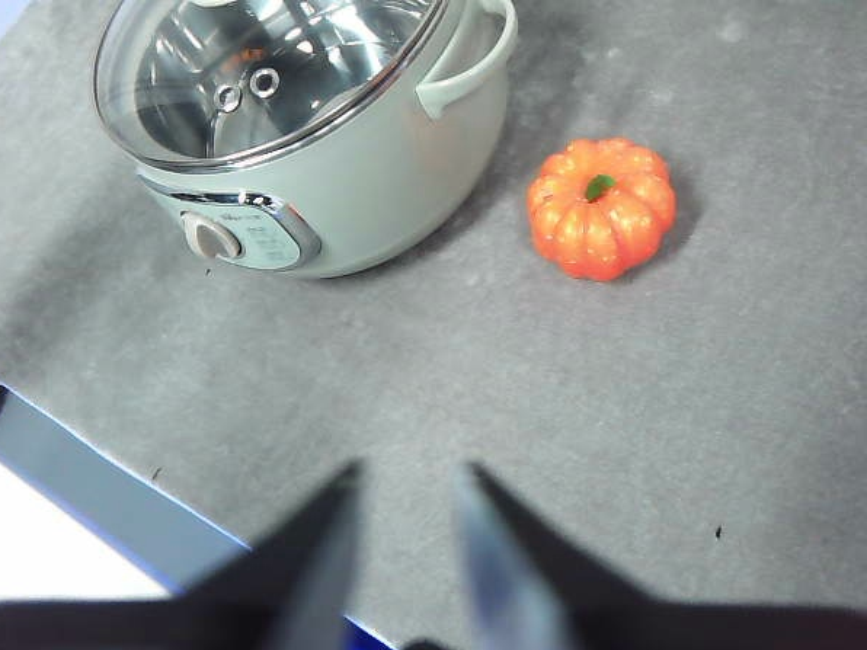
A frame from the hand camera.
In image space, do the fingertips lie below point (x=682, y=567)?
no
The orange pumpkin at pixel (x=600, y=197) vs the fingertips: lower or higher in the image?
higher
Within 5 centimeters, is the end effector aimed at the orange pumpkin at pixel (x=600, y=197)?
no
